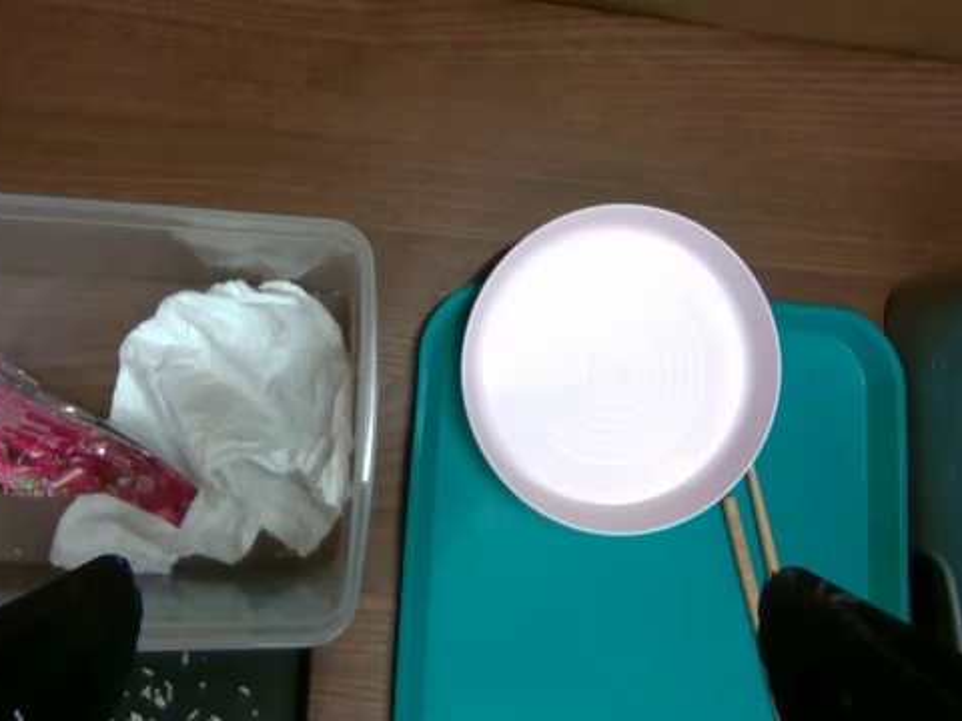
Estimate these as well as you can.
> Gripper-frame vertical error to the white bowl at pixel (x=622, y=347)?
0.091 metres down
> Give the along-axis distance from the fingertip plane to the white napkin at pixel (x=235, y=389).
0.235 metres
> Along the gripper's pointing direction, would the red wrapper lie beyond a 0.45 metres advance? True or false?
false
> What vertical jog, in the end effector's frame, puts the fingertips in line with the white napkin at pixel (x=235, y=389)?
0.093 metres down
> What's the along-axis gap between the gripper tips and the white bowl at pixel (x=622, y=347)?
0.284 metres
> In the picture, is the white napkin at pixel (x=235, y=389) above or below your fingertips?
above
